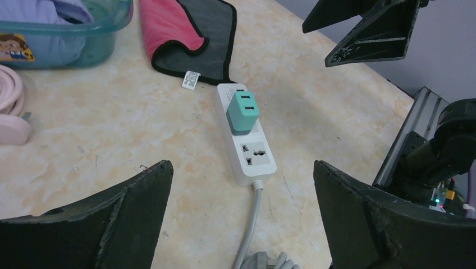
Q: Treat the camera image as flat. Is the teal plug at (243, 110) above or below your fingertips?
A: The teal plug at (243, 110) appears above the fingertips in the camera image.
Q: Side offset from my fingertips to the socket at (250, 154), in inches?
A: Approximately 0.4 inches right.
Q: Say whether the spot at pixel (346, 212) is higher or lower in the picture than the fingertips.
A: The spot at pixel (346, 212) is lower in the picture.
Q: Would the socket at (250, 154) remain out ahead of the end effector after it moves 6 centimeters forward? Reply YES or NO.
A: YES
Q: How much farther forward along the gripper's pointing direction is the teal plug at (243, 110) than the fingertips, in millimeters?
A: 130 millimeters from the fingertips.
